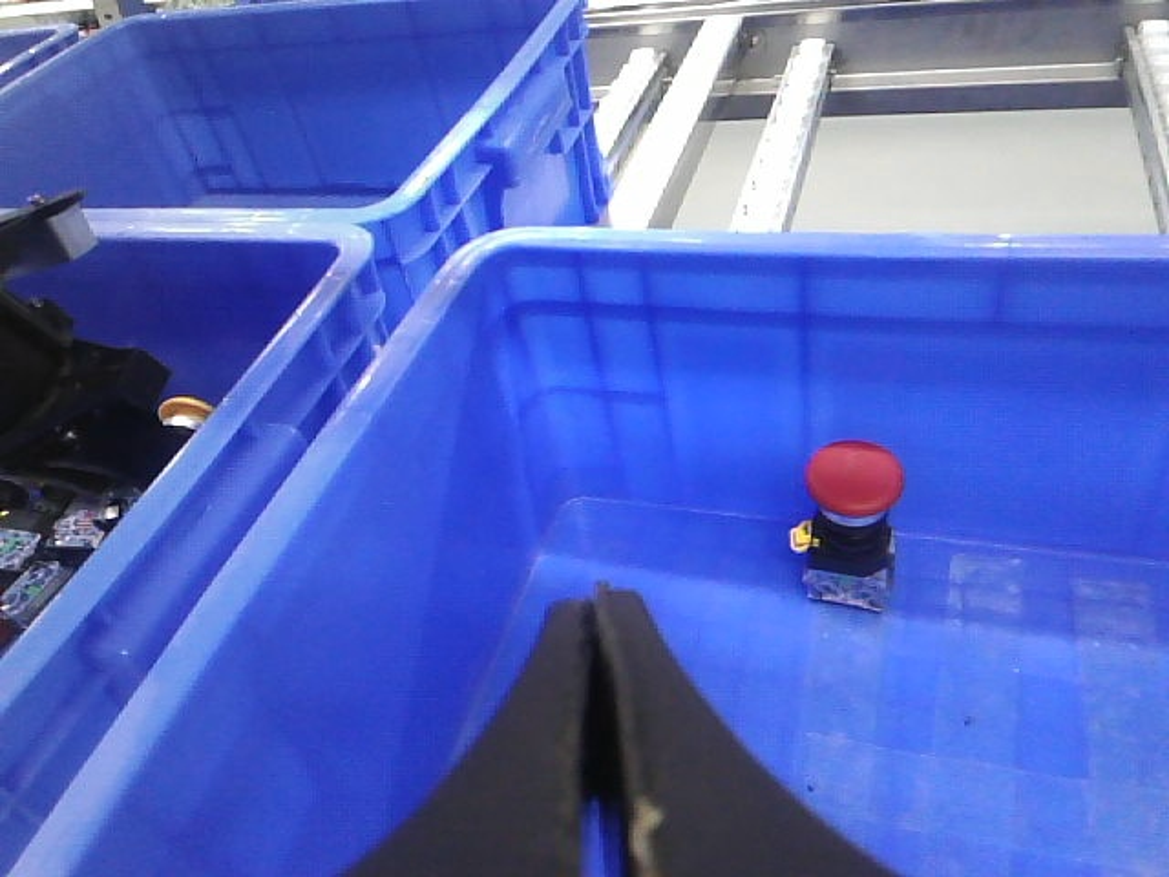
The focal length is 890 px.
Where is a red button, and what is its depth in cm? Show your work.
Pixel: (853, 475)
Endpoints: (806, 478), (903, 478)
Size in the image = 903 - 806 = 97 px
Real size ≈ 3.6 cm
Depth = focal length × real size / size in the image = 890 × 3.6 / 97 = 33.0 cm
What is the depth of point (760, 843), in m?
0.065
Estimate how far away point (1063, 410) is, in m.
0.336
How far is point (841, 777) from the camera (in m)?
0.337
